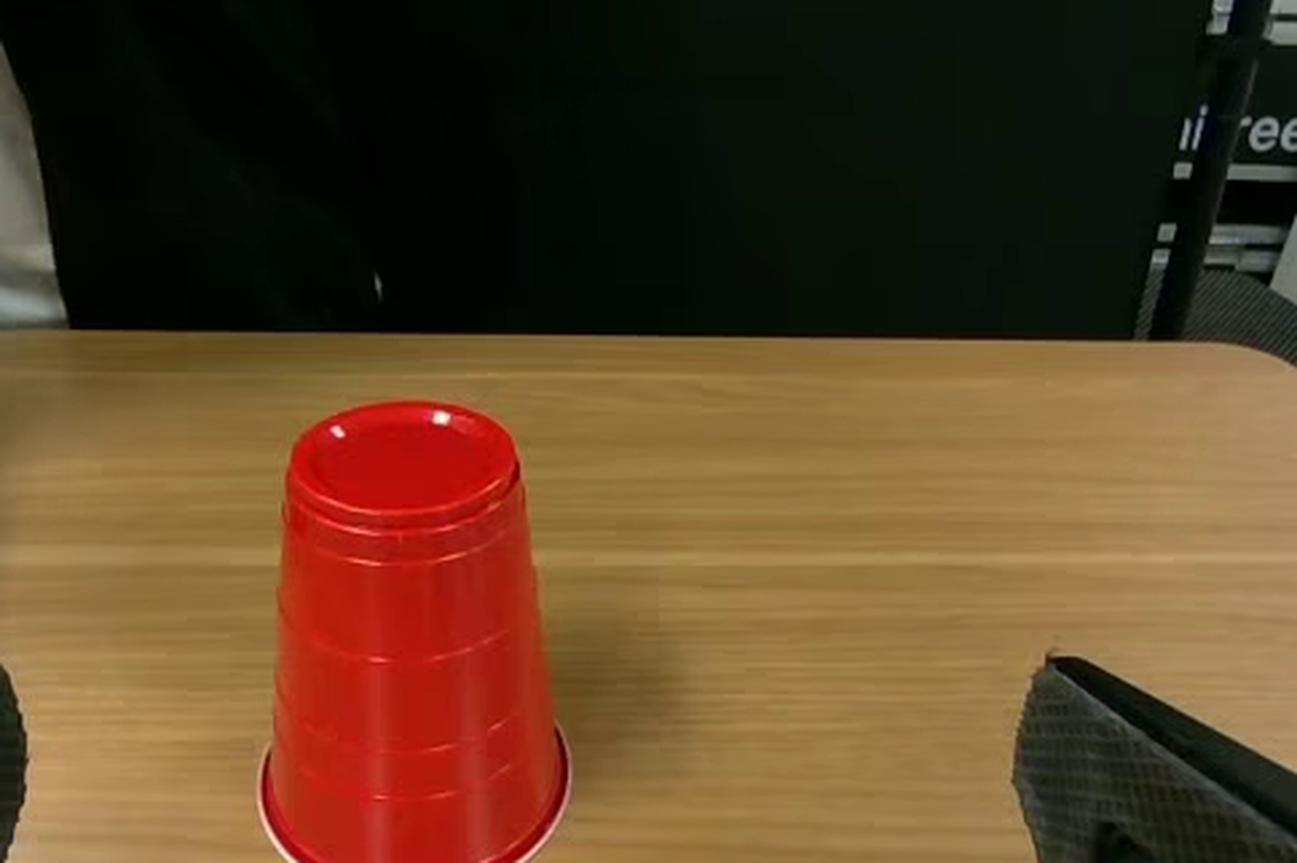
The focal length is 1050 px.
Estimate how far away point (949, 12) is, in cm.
87.6
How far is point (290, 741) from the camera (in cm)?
29.1
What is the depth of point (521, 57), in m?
0.80
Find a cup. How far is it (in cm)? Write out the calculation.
Position in the image: (414, 783)
Opposite edges: (280, 652), (542, 652)
Size in the image = 542 - 280 = 262 px
True size ≈ 7.3 cm
Distance from the camera = focal length × true size / size in the image = 1050 × 7.3 / 262 = 29.3 cm
